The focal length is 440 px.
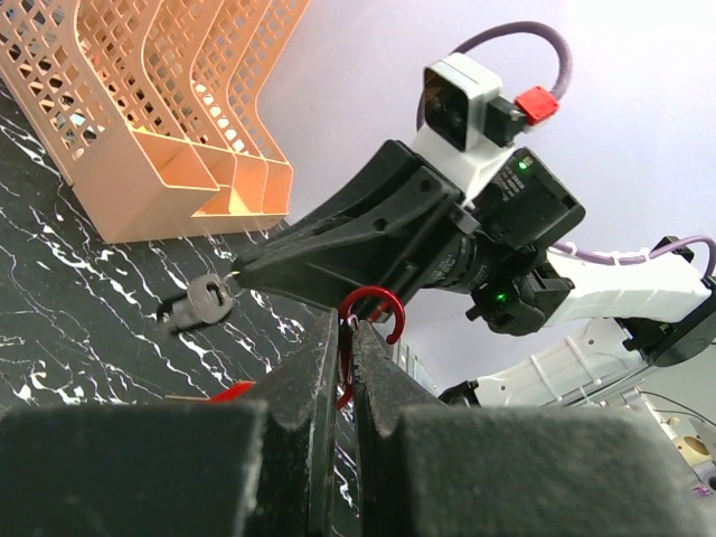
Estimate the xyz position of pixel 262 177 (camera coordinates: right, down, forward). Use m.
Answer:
(-0.121, -0.130, 0.604)

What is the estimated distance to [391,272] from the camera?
0.261 m

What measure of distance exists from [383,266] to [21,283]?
265 millimetres

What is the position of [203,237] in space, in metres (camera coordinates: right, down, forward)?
(-0.181, -0.042, 0.540)

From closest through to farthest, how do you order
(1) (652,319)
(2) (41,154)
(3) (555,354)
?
(2) (41,154) → (1) (652,319) → (3) (555,354)

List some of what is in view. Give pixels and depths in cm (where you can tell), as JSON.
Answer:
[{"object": "grey-white-headed key", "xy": [203, 302], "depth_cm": 23.3}, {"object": "red keyring", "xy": [375, 302]}, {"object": "orange file rack", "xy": [167, 101]}]

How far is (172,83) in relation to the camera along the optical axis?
0.550 meters

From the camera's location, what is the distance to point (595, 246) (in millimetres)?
743

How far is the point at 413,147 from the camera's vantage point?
273 millimetres

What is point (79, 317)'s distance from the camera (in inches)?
13.39

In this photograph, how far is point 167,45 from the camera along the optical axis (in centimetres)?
54.5

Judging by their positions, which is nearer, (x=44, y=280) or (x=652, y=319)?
(x=44, y=280)

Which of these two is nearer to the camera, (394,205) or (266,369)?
(394,205)

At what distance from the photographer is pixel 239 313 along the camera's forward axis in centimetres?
51.3

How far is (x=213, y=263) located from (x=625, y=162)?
0.646 meters

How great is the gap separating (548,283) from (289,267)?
0.233 metres

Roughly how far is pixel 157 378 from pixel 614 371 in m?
0.495

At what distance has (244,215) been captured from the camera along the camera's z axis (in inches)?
22.61
